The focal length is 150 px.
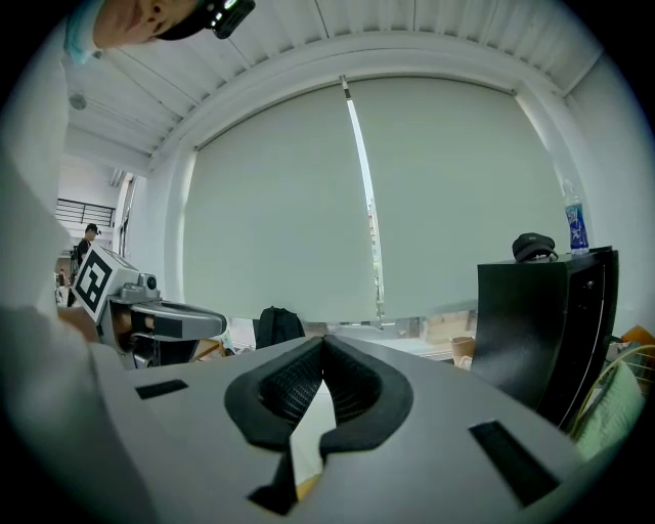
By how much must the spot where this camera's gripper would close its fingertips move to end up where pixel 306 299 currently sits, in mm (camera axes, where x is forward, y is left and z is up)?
(803, 117, -202)

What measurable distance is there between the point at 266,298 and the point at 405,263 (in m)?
0.877

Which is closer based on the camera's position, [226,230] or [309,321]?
[309,321]

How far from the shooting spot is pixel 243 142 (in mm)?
1070

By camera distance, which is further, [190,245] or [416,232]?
[190,245]

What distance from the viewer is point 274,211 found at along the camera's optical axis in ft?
3.181

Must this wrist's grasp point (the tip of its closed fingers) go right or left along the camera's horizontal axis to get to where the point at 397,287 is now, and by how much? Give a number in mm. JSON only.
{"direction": "right", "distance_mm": 381}

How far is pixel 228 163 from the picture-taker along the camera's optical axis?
1095 millimetres

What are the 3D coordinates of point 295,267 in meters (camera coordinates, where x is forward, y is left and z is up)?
(0.929, 0.194, -0.063)

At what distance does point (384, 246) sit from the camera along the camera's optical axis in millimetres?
792

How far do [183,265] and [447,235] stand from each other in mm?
2129

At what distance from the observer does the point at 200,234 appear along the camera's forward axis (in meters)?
1.142

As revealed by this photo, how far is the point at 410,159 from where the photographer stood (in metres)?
0.759

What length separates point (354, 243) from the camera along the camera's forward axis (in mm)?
853

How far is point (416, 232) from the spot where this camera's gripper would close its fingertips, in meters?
0.824

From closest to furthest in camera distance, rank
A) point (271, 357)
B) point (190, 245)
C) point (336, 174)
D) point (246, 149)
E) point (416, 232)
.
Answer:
1. point (271, 357)
2. point (416, 232)
3. point (336, 174)
4. point (246, 149)
5. point (190, 245)

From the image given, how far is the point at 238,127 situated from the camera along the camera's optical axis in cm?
110.0

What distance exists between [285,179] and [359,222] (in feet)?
1.915

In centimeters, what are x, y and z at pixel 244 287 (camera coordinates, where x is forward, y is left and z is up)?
(101.3, 59.0, -21.3)

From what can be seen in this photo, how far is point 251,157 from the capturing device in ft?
3.406

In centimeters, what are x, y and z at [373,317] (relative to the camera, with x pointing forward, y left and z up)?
(83.4, -26.5, -34.9)

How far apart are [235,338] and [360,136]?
6.179ft

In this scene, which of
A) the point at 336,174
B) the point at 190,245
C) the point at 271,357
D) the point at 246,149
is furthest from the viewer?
the point at 190,245

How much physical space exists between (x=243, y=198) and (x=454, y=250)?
1.422 m

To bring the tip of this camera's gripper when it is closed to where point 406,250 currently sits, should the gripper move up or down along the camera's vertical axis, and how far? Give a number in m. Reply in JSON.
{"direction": "up", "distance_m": 0.090}

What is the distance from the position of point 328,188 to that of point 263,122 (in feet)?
3.123

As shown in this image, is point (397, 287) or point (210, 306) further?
point (210, 306)
